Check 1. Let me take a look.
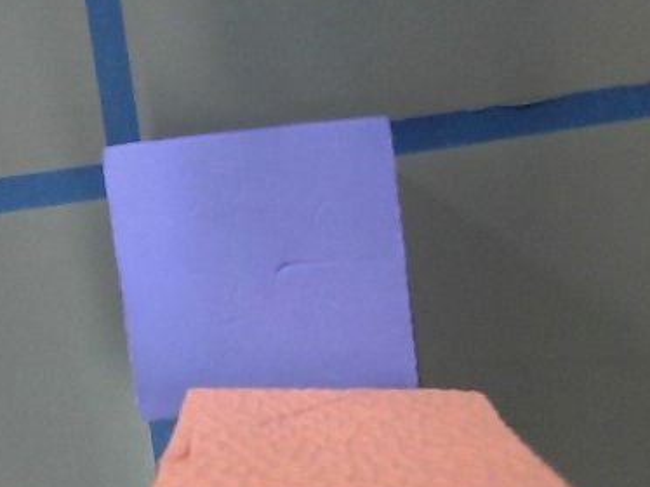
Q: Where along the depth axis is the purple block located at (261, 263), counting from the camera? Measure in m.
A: 0.169 metres
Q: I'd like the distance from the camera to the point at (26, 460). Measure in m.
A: 0.233 metres
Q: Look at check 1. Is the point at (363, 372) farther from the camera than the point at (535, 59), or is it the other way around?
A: the point at (535, 59)
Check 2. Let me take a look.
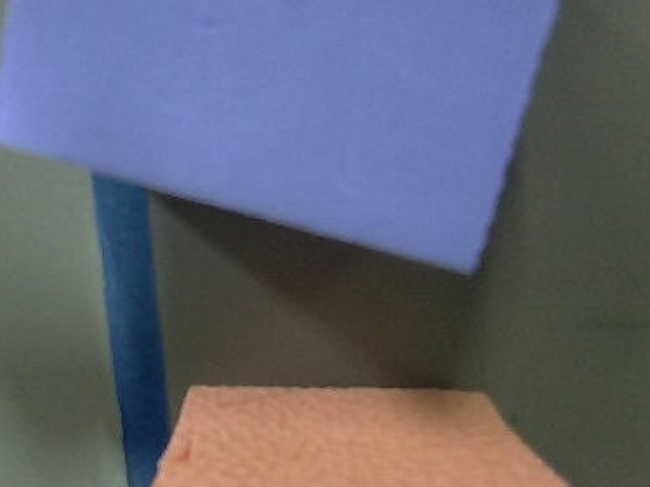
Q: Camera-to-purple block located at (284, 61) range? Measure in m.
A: 0.094 metres
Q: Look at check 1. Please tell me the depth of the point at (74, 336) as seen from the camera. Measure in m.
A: 0.233 metres
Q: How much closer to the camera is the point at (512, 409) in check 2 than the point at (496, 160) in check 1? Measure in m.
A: 0.068 metres
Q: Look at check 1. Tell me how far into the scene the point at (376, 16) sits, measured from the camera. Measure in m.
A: 0.235 metres
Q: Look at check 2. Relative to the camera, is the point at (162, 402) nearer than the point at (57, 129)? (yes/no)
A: no
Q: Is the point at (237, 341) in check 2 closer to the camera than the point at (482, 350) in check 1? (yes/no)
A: yes
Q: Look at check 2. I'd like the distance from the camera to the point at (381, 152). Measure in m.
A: 0.095 metres
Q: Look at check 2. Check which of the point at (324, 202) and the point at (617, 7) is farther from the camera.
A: the point at (617, 7)
